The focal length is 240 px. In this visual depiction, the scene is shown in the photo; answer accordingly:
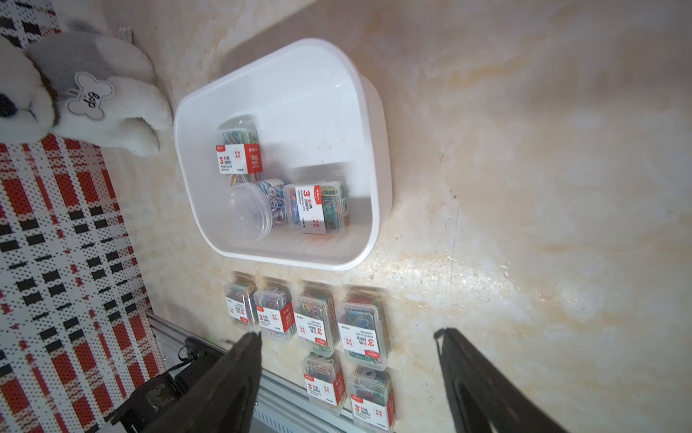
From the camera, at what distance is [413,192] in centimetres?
22.4

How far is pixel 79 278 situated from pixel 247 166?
24.67 inches

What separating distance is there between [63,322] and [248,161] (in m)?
0.673

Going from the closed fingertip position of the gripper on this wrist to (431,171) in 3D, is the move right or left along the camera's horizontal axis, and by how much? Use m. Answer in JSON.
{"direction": "right", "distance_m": 0.073}

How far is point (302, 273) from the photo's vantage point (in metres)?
0.326

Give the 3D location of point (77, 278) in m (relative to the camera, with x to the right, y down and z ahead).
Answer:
(-0.642, 0.142, 0.575)

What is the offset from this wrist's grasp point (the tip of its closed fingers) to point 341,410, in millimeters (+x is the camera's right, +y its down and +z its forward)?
(-10, 201, 237)

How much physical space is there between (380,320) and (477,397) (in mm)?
202

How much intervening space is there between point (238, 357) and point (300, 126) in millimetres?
230

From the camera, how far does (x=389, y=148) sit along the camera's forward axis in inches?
8.87

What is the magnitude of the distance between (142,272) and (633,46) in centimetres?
87.7

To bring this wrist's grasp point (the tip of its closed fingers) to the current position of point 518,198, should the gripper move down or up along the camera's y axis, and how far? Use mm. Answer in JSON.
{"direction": "up", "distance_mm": 62}

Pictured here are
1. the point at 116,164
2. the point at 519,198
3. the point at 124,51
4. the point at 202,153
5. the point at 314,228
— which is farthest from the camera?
the point at 116,164

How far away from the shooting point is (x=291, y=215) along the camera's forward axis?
272 mm

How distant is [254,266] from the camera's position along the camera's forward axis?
37.5cm

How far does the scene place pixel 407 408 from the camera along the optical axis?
29.0 cm

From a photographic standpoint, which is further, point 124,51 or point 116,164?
point 116,164

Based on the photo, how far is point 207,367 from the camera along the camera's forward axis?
0.483 metres

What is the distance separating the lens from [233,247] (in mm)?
286

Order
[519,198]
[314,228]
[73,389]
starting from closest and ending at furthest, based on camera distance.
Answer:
[519,198], [314,228], [73,389]

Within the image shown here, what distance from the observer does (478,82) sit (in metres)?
0.181

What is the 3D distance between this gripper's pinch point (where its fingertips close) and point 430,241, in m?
0.155

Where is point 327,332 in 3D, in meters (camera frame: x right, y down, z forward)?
(-0.025, 0.136, 0.297)

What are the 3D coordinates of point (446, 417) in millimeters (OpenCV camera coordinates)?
(108, 208, 265)

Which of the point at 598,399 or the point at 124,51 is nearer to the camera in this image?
the point at 598,399

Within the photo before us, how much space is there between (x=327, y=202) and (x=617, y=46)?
22.3 cm

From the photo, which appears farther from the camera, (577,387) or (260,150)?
(260,150)
